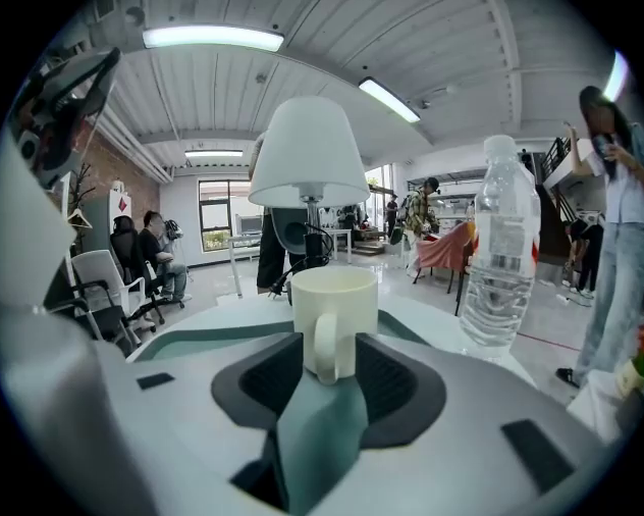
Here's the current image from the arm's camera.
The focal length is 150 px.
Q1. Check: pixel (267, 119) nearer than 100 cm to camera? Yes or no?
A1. No.

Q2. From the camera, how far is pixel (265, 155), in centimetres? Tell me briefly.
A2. In camera coordinates, pixel (265, 155) has a depth of 21.1 cm.

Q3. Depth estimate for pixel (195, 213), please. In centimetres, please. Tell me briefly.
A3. The camera is separated from pixel (195, 213) by 377.4 cm.

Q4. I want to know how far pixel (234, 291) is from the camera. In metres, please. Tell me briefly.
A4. Relative to the camera, pixel (234, 291) sits at a depth of 2.303 m.

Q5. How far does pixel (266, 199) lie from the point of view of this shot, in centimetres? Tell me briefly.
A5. The depth of pixel (266, 199) is 28.8 cm.

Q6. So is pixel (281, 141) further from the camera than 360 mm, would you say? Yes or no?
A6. No.

